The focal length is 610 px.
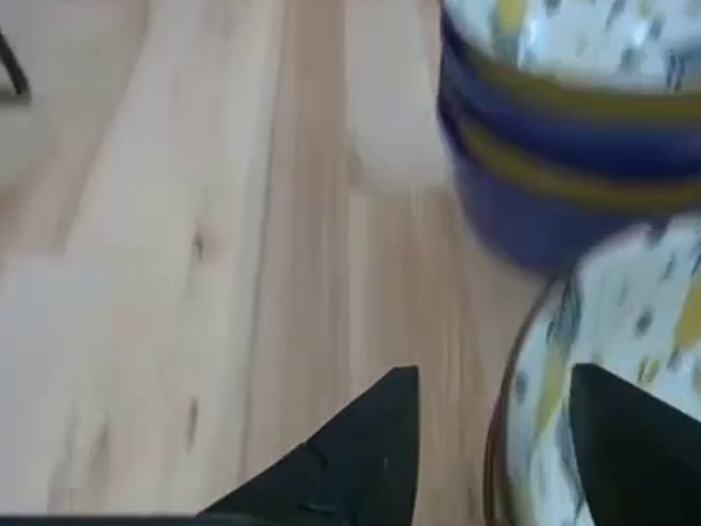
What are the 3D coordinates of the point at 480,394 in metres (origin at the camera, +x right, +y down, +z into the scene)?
(0.043, 0.043, 0.197)

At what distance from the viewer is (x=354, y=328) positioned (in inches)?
8.65

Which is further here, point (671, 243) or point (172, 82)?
point (172, 82)

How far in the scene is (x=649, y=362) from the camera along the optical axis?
0.148 meters

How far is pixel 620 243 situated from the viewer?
0.131m

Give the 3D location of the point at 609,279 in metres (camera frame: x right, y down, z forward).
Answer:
(0.058, 0.004, 0.130)

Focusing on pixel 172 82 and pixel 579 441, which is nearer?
pixel 579 441

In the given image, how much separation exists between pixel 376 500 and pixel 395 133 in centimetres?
24.4

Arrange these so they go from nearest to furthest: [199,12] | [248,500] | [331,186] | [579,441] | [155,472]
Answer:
[248,500] → [579,441] → [155,472] → [331,186] → [199,12]

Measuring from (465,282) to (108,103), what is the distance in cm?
20.7

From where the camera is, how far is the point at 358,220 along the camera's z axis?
0.842 feet

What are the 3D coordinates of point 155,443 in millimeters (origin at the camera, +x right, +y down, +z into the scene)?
(-59, 56, 197)

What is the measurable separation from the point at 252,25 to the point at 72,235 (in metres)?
0.176

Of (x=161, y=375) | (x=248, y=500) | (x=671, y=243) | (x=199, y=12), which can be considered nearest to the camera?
(x=248, y=500)

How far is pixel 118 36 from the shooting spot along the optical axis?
373 mm

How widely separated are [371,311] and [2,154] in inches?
7.60

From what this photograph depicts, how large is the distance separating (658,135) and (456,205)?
4.12 inches

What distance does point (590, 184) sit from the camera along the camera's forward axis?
0.588 feet

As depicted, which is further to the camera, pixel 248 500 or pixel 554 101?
pixel 554 101

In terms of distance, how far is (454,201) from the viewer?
26.0 centimetres

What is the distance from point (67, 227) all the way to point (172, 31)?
0.159m

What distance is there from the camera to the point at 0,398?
21.4cm

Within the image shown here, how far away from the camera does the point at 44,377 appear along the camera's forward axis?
0.219 m
